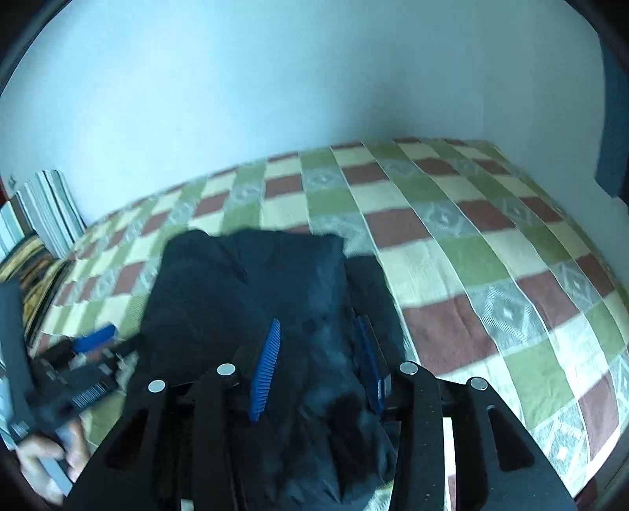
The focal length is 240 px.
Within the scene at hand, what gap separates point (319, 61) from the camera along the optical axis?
1.727 feet

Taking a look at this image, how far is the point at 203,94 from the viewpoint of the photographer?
1.830ft

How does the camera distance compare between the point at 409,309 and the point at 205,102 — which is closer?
the point at 409,309

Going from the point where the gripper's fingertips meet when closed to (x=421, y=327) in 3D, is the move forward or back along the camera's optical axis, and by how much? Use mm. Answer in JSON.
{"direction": "forward", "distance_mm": 132}

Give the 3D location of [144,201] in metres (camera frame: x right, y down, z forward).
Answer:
(-0.655, -0.235, 0.719)

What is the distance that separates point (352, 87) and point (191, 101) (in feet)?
1.682

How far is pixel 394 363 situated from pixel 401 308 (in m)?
0.222

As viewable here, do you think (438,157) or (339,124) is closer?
(438,157)

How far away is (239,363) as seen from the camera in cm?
8.2

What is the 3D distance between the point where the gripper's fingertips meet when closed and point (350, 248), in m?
0.262

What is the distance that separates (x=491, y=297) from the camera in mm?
265

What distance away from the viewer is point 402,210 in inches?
16.67

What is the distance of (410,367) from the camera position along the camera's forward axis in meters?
0.074

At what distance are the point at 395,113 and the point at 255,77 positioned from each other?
45.2cm

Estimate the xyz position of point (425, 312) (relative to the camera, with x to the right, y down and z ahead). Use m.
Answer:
(0.133, 0.061, 0.275)

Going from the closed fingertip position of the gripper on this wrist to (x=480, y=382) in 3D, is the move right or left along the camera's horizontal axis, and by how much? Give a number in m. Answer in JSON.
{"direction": "right", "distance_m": 0.054}

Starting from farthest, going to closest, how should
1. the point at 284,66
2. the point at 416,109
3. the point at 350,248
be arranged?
the point at 416,109
the point at 284,66
the point at 350,248

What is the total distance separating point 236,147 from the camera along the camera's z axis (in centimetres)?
69.9

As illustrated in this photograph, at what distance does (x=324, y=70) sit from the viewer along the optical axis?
1.795 feet

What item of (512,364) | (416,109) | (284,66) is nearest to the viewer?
(512,364)

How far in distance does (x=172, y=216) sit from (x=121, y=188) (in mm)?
493

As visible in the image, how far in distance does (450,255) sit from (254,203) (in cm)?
41.7

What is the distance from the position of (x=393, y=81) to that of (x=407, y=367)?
0.808m

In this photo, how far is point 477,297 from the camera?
27.1cm

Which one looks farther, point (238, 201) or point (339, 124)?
point (339, 124)

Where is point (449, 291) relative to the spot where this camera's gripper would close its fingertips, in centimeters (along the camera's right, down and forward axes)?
(17.6, 0.1, 15.9)

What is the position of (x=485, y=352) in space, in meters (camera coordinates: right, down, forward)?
(0.192, 0.102, 0.215)
